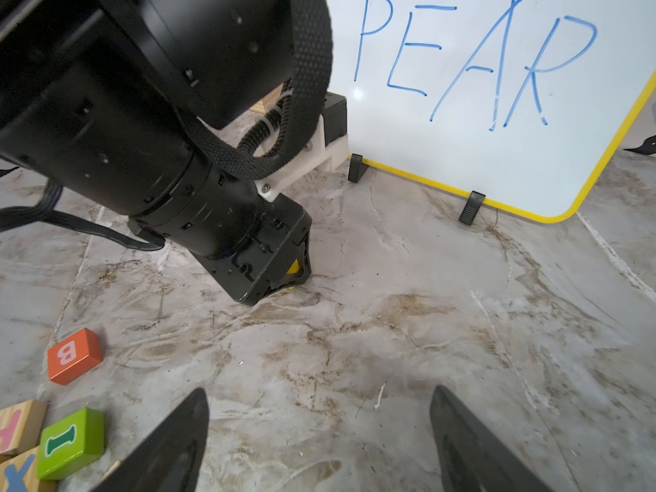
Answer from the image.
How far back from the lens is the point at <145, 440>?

69 millimeters

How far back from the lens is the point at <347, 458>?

181 millimeters

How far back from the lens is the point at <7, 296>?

274 millimeters

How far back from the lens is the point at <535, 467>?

174 millimeters

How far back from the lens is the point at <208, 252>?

161 millimeters

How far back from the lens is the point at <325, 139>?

193 millimeters

